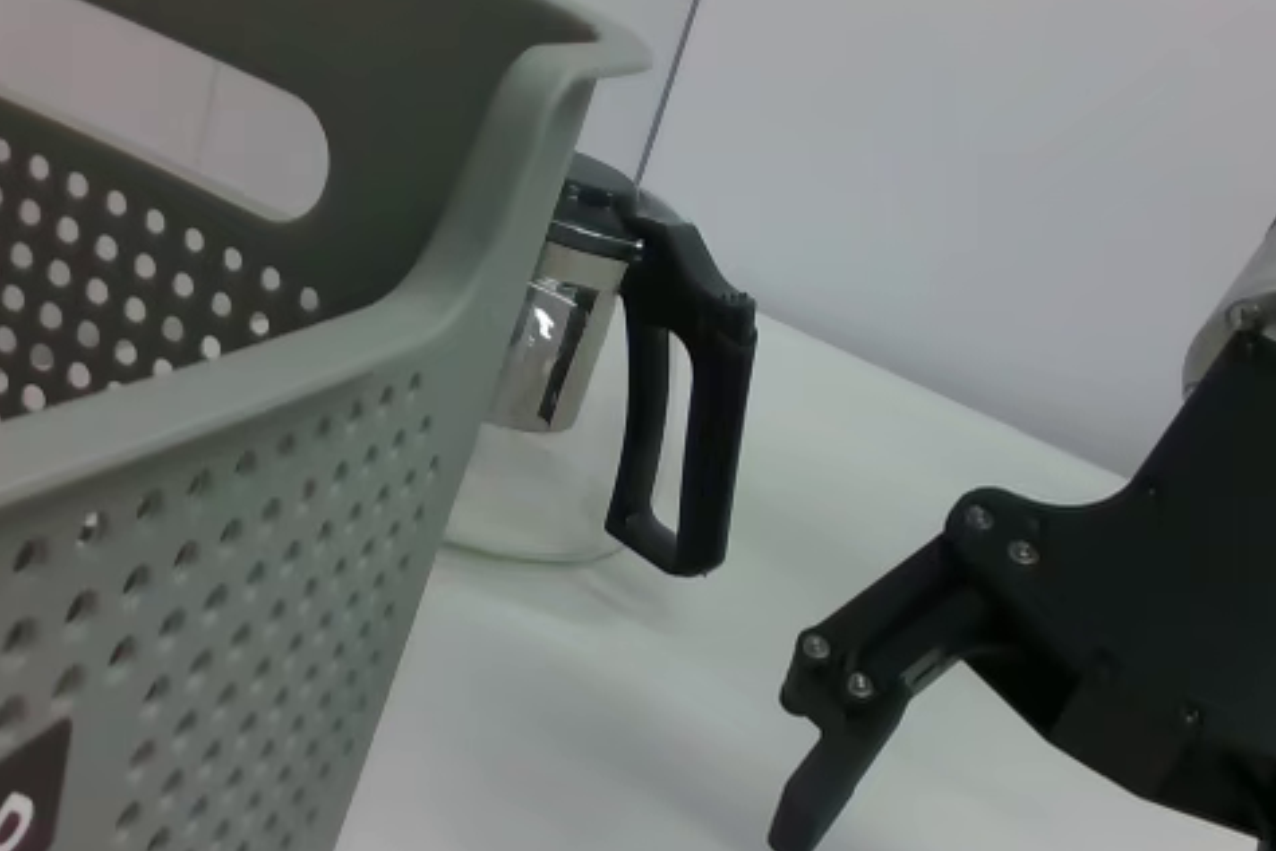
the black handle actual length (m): 0.11
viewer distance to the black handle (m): 0.50
